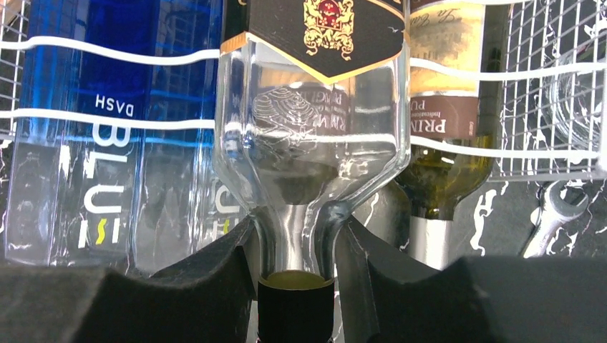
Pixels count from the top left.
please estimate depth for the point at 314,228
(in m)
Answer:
around 0.112 metres
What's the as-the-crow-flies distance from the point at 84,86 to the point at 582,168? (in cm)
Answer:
around 29.4 centimetres
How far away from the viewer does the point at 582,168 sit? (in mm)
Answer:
around 150 millimetres
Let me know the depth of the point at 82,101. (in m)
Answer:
around 0.204 metres
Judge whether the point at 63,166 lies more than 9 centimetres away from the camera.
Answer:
yep
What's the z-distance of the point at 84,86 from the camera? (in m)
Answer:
around 0.205 metres
